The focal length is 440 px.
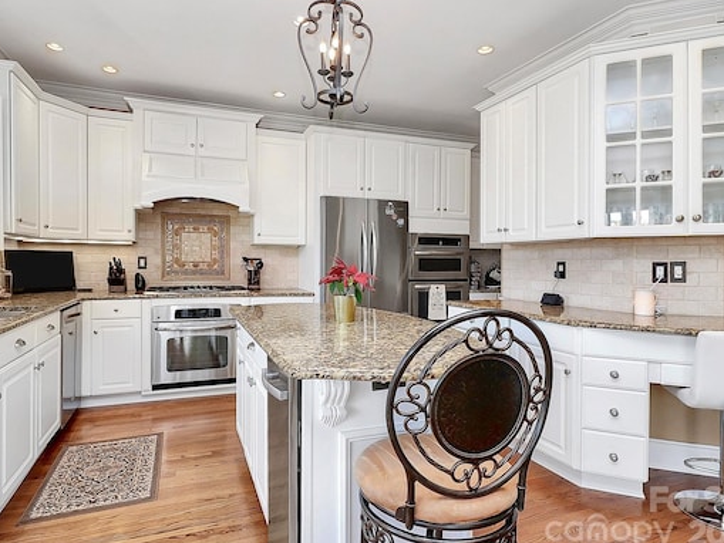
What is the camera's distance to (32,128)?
10.1ft

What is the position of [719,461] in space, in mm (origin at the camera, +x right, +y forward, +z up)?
(1893, 2445, -1009)

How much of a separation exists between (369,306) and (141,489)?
94.5 inches

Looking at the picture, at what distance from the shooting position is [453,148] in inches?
184

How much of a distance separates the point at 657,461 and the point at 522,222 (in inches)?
64.0

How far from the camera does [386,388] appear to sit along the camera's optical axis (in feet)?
4.74

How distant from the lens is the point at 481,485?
45.1 inches

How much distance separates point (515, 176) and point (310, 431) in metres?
2.48

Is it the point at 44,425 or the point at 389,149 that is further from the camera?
the point at 389,149

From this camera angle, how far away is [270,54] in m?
3.12

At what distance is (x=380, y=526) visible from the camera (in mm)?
1131

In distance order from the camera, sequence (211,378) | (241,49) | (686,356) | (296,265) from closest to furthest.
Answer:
1. (686,356)
2. (241,49)
3. (211,378)
4. (296,265)

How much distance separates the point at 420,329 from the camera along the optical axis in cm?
188

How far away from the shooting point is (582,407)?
2.35 meters

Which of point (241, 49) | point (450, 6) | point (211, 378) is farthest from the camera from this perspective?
point (211, 378)

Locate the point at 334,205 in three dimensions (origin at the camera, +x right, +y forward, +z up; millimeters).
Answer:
(-261, 4131, 625)

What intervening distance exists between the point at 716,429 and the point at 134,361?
3.95 meters

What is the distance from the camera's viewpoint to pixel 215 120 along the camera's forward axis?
12.8 feet

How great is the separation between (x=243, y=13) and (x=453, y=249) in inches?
115

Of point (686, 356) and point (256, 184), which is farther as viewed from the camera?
point (256, 184)

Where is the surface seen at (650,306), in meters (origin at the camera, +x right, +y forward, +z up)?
(1.59, 2.52, -0.19)

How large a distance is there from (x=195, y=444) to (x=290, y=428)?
1760mm
